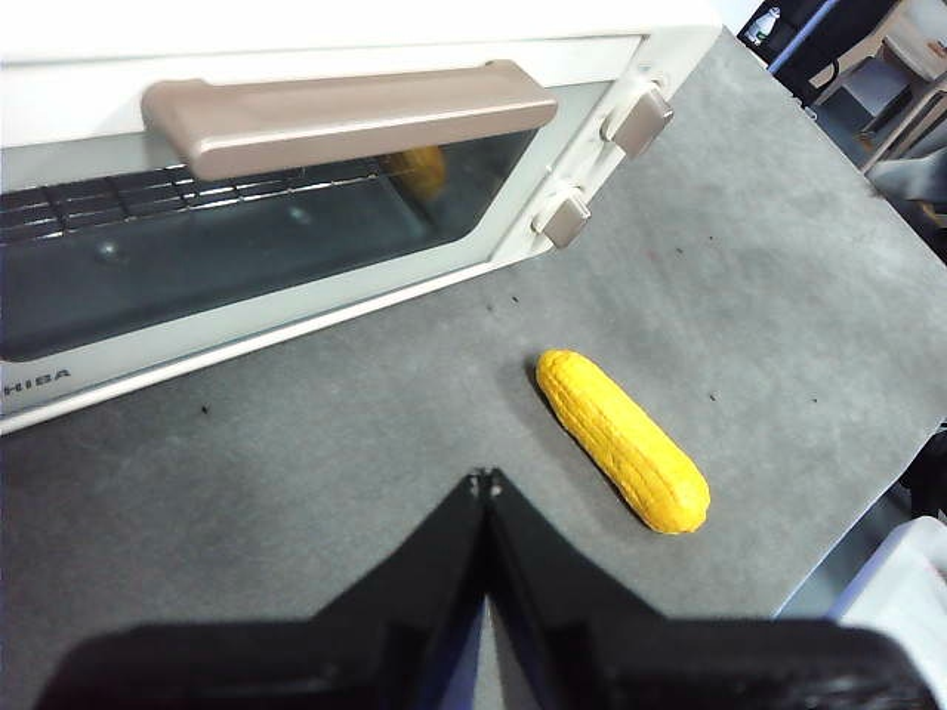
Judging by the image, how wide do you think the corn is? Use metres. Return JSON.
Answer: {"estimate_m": 0.042}
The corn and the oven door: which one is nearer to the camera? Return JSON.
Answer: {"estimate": "oven door"}
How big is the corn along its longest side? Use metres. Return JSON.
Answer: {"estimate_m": 0.137}
